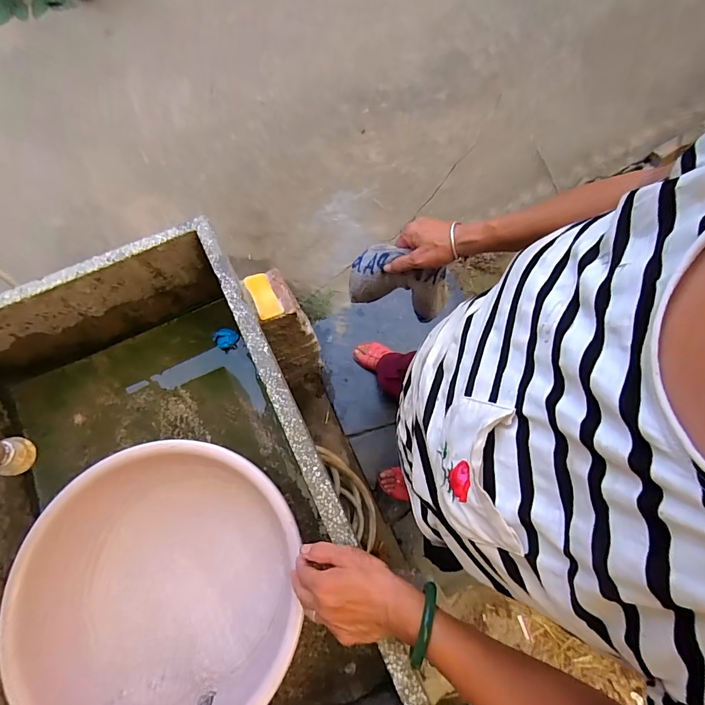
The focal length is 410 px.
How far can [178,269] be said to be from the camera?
2.257 ft

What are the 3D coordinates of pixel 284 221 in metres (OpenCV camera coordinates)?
(-0.284, -0.550, 1.714)

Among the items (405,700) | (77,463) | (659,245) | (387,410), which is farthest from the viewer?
(387,410)

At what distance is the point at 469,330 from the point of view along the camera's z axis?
15.25 inches

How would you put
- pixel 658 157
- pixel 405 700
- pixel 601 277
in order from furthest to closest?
pixel 658 157 > pixel 405 700 > pixel 601 277

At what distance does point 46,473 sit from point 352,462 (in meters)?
0.84

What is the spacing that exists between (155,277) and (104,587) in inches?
18.39

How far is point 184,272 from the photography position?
705 mm

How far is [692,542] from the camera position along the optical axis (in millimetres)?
169

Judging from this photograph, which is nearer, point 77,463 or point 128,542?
point 128,542

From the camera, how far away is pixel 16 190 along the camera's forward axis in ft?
5.79

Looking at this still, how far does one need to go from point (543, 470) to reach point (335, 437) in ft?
3.74

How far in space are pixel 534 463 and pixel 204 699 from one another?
1.893 feet

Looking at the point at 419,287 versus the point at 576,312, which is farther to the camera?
the point at 419,287

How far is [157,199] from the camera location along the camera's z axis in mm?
2009

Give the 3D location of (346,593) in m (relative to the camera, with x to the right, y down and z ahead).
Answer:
(-0.006, 0.249, 0.422)

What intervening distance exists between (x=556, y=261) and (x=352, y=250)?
134.8 cm

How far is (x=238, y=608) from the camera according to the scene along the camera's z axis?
601mm

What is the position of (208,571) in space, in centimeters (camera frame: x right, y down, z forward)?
(-21.7, 33.0, 61.5)

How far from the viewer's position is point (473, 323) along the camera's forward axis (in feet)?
1.27

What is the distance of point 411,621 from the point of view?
397 mm

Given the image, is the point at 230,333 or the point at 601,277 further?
the point at 230,333

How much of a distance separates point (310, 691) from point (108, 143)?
2165 mm
